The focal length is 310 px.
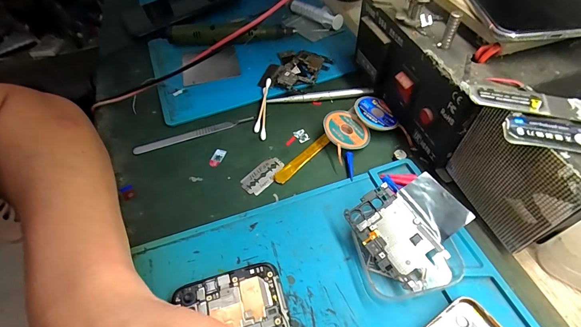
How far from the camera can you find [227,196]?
26.6 cm

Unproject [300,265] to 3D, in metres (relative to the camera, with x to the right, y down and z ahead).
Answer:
(0.007, 0.073, 0.226)

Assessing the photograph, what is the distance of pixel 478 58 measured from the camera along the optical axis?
0.224m

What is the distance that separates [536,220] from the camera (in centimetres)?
20.7

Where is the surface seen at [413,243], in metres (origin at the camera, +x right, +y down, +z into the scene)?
(0.084, 0.055, 0.214)

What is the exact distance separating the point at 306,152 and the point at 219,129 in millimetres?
93

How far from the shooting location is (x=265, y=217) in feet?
0.822

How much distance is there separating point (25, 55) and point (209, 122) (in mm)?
806

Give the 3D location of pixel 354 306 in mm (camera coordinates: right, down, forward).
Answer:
(42, 94, 208)

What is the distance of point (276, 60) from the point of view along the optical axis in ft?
1.226

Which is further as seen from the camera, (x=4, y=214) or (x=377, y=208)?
(x=4, y=214)

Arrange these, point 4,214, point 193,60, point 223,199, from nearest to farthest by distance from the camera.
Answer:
point 223,199, point 193,60, point 4,214

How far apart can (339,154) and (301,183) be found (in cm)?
4.2

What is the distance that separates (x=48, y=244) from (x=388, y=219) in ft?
0.704

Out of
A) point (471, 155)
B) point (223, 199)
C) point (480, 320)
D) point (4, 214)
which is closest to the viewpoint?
point (480, 320)

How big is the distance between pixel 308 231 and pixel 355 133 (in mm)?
105

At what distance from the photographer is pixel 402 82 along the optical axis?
0.261 metres

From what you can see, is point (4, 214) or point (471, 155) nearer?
point (471, 155)

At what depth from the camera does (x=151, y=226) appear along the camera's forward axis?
251mm

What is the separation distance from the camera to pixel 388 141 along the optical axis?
29.4 centimetres

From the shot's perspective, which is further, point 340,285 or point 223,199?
point 223,199

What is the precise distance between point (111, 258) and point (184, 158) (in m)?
0.128

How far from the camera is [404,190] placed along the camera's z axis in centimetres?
23.3
